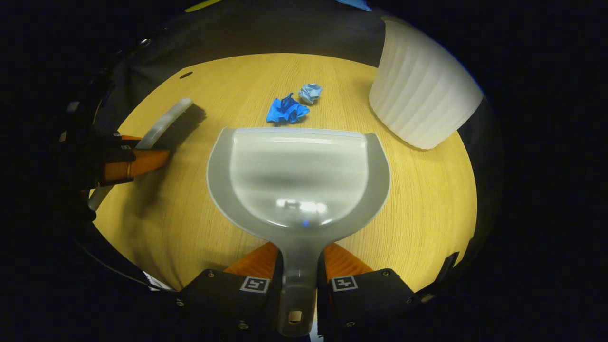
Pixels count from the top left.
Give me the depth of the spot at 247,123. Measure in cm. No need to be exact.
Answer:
Close to 22 centimeters.
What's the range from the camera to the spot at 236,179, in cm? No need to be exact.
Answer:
About 16 centimeters from the camera.
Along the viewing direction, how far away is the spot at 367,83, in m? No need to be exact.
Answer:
Roughly 0.29 meters.
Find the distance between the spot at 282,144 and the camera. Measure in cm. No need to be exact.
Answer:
It's roughly 18 centimeters from the lens.
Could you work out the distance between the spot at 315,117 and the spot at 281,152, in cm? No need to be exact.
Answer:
Looks like 10 centimeters.
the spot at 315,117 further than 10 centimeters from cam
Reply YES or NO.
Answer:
YES
